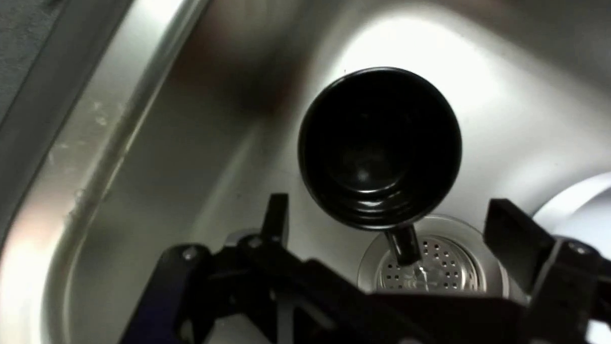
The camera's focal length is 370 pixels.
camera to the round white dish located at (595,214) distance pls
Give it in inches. It's roughly 11.0 inches from the lens.
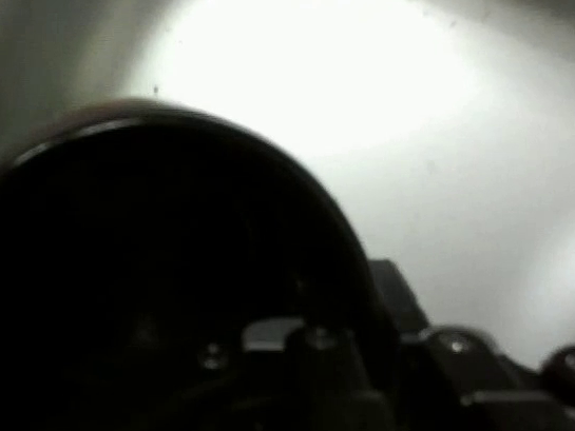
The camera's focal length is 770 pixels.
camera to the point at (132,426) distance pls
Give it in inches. It's roughly 4.0 inches from the lens.
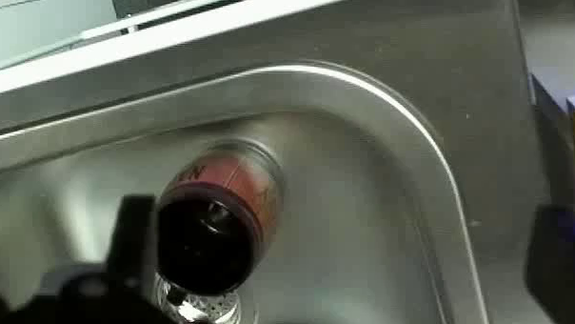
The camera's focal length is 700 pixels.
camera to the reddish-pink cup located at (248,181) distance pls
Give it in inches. It's roughly 21.6 inches from the lens.
